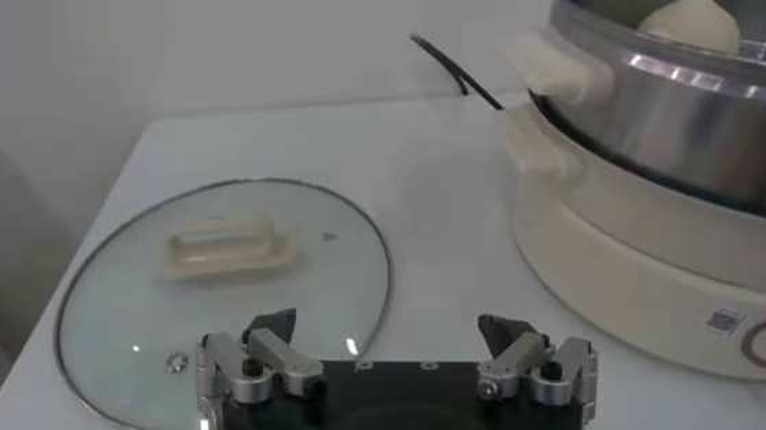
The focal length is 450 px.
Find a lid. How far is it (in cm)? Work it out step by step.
Location: (139, 312)
Edges: (65, 377), (372, 222)
Apparent size = √((372 − 65)² + (377 − 222)²) = 344 px
Actual size ≈ 28.5 cm
Depth = focal length × actual size / apparent size = 450 × 28.5 / 344 = 37.3 cm
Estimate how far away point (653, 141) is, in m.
0.267
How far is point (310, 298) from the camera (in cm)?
38.8
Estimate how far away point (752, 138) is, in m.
0.237
